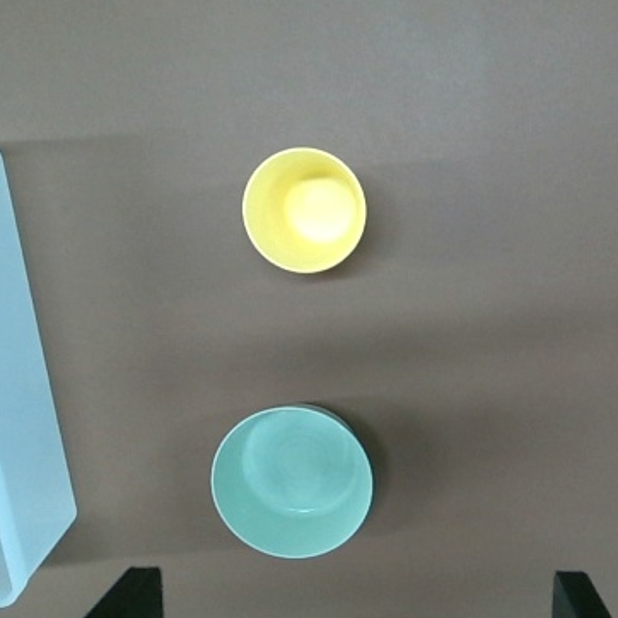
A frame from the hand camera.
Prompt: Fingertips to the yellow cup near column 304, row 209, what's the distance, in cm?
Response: It's 34.7 centimetres.

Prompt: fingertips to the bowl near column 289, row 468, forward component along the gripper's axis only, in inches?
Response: The bowl near column 289, row 468 is 13.8 inches ahead.

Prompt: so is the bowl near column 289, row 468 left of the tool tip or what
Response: Yes

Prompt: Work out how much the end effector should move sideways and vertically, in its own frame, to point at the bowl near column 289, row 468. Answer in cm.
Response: You'd move 8.0 centimetres to the left and 7.6 centimetres down.

